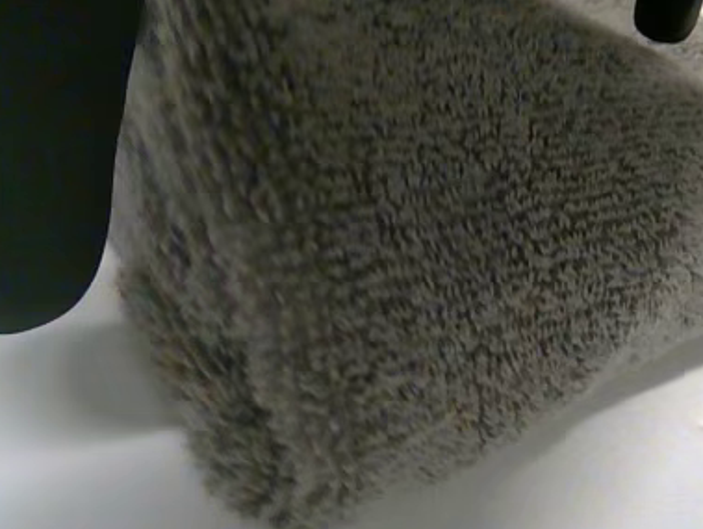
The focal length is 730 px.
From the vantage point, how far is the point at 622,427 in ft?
0.501

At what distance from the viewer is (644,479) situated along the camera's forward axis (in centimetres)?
14.3

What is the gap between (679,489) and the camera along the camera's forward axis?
0.144m

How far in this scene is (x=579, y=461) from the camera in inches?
5.64

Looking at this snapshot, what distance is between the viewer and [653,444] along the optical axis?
0.498ft
